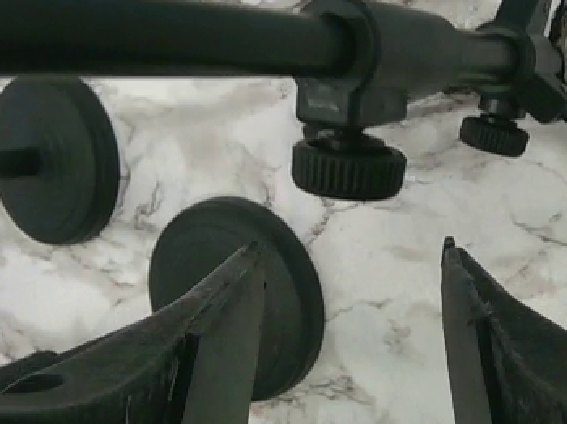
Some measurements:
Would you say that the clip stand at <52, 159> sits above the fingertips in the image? yes
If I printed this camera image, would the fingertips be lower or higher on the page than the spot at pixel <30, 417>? higher
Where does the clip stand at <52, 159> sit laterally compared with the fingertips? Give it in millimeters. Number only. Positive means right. -187
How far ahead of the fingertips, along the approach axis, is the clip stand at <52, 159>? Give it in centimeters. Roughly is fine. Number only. 17
